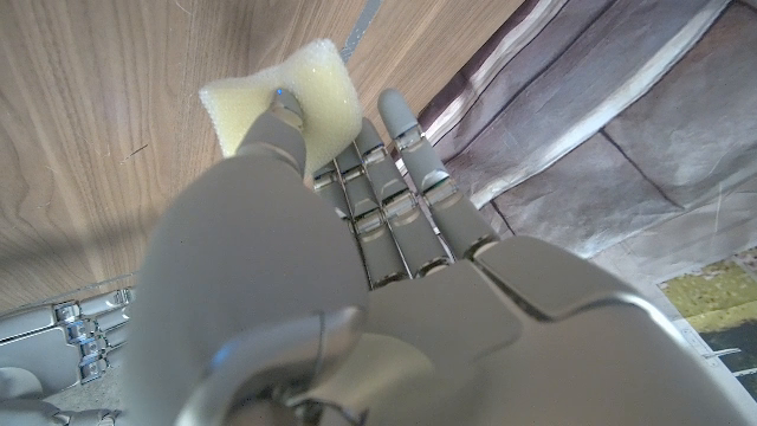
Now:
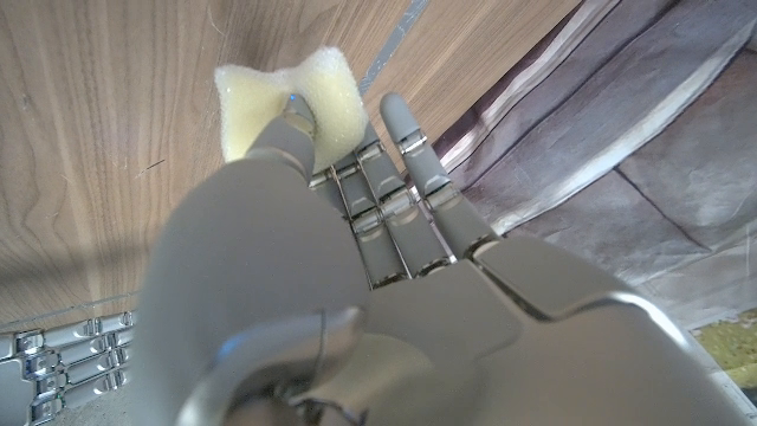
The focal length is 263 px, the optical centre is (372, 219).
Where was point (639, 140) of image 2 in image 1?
[625, 100]
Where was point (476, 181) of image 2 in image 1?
[465, 148]
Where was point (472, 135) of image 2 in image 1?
[461, 100]
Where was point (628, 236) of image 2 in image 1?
[609, 197]
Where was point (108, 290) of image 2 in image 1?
[111, 271]
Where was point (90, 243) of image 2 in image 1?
[85, 228]
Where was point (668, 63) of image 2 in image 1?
[660, 17]
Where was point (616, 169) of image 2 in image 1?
[602, 131]
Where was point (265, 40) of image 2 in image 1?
[235, 17]
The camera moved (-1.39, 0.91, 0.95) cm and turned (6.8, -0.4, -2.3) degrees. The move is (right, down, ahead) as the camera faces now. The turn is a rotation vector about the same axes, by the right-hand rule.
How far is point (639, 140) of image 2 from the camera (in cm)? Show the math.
In image 1: (625, 100)
Lens distortion: small, but non-square pixels can throw off triangulation
Depth ≈ 38.0 cm
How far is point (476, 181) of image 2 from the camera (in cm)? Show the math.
In image 1: (465, 148)
Lens distortion: small
Without the rotation = (465, 148) rotated by (-6.8, 0.4, 2.3) degrees = (467, 184)
Parallax in x = 467 - 476 = -9 px, too small to triangulate
Depth ≈ 54.1 cm
